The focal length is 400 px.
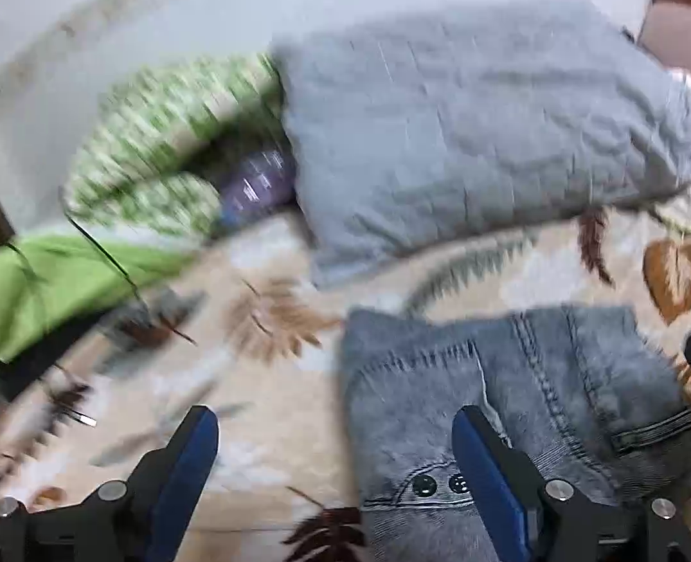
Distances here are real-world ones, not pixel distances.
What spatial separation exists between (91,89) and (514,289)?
0.974 m

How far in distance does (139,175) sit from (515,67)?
1.766 ft

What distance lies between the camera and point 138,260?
1.506 ft

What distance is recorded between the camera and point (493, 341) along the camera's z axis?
27.9cm

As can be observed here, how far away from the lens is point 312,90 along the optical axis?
50.2cm

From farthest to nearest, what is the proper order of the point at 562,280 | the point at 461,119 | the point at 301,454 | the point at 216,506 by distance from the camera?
the point at 461,119, the point at 562,280, the point at 301,454, the point at 216,506

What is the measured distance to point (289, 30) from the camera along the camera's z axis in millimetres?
715

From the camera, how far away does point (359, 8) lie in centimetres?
69.5

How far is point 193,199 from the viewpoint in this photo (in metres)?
0.537

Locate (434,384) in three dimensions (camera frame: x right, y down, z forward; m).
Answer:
(0.061, 0.070, 0.259)

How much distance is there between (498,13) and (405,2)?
0.304 m

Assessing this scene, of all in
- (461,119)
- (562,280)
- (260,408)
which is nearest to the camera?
(260,408)

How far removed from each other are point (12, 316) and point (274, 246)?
0.405m

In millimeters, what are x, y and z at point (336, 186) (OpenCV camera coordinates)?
(-10, -111, 457)

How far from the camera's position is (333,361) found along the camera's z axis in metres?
0.370

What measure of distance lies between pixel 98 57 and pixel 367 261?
2.678ft

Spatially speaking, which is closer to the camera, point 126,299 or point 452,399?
point 452,399

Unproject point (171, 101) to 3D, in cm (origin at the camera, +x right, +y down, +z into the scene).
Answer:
(-25.3, -27.1, 50.2)

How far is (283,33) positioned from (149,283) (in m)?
0.598

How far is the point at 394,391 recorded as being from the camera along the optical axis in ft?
0.847

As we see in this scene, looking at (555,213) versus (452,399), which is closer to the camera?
(452,399)

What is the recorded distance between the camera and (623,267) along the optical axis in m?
0.375

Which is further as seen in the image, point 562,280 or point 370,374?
point 562,280
